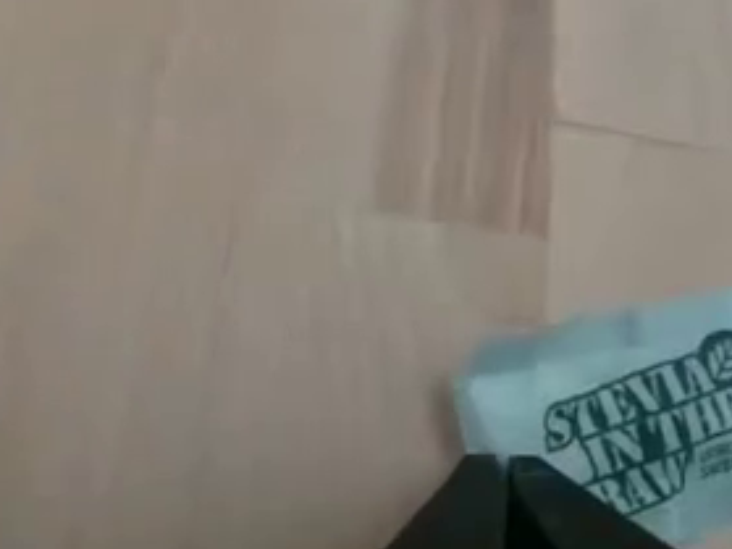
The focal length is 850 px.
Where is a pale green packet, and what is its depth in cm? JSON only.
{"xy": [678, 400], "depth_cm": 12.4}
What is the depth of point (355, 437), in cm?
11.5
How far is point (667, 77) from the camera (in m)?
0.14
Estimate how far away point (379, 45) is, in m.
0.14
